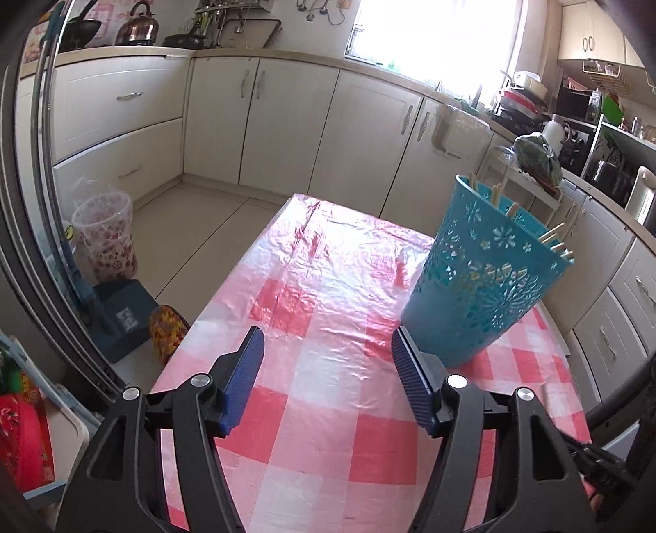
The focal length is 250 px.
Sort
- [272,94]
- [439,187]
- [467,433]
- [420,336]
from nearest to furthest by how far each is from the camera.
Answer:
[467,433]
[420,336]
[272,94]
[439,187]

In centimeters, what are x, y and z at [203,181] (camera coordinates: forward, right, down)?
(122.9, -68.0, -47.3)

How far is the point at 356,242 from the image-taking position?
1.159ft

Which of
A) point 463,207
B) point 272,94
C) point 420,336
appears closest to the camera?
point 463,207

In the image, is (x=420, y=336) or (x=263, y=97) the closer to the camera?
(x=420, y=336)

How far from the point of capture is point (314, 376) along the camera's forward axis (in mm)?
186

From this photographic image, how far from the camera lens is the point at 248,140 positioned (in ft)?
3.510

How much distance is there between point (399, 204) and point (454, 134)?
44.7 cm

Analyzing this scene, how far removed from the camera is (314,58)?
0.802 metres

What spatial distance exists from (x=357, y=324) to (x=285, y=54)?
1.144m

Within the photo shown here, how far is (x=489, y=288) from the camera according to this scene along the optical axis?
0.522ft

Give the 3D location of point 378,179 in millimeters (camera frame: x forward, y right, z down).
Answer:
(1103, 242, -399)

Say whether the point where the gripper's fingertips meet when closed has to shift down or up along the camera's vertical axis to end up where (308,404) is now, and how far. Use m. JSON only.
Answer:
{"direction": "down", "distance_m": 0.068}

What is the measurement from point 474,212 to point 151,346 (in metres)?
0.746

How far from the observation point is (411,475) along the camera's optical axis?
0.131m

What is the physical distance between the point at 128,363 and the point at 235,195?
1018 mm

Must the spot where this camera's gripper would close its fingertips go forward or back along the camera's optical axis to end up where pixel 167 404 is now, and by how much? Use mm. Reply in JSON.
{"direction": "back", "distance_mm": 66}

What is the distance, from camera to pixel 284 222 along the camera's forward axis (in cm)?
33.6

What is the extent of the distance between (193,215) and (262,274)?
999 mm

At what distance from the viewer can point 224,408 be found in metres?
0.066

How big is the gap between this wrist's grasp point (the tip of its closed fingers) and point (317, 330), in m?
0.097

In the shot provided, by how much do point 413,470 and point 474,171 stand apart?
1208 mm

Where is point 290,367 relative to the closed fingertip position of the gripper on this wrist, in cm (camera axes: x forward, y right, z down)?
(5.7, -2.8, 4.6)

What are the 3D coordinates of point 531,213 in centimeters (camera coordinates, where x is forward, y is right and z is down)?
(94.8, 104.5, -26.9)

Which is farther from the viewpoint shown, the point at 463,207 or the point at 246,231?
the point at 246,231

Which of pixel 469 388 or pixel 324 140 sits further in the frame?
pixel 324 140

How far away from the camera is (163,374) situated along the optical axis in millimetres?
141
